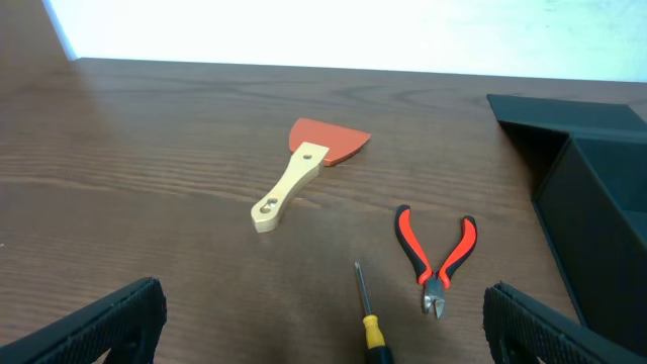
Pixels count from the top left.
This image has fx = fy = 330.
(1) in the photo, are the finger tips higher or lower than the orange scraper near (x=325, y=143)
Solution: The finger tips are lower in the photo.
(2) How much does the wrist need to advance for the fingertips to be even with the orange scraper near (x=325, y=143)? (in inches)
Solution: It's 11.7 in.
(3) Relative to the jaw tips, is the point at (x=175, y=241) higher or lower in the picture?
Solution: The point at (x=175, y=241) is higher in the picture.
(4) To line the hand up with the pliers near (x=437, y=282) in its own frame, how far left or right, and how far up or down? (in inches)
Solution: Shift 3.4 in to the right and 4.3 in down.
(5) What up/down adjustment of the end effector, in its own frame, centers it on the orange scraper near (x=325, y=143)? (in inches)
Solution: You'd move 2.2 in down.
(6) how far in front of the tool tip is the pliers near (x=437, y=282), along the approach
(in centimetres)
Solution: 12.3 cm forward.
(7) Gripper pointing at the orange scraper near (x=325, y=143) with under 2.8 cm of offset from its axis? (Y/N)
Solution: N.
